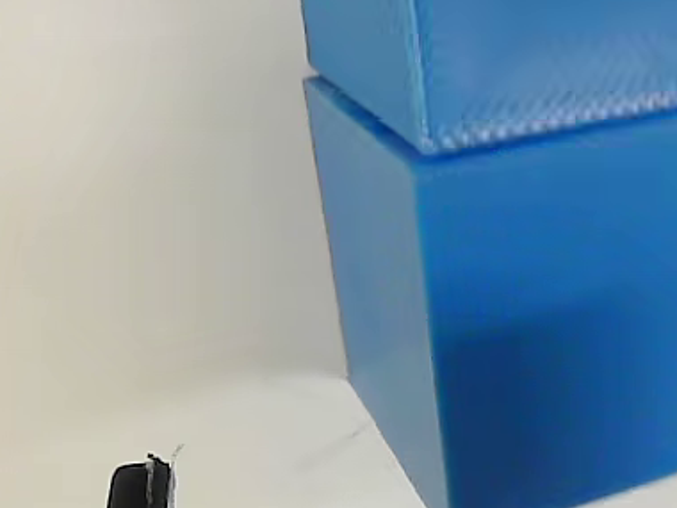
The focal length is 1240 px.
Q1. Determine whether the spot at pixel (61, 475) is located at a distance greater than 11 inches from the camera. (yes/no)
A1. No.

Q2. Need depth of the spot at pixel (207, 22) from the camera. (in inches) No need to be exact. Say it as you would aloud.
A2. Seven inches.

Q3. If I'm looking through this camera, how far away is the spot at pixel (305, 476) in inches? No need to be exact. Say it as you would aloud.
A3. Nine inches.

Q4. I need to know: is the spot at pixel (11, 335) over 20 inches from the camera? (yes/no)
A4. No.

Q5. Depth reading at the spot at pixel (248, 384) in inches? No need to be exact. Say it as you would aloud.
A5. Eight inches.

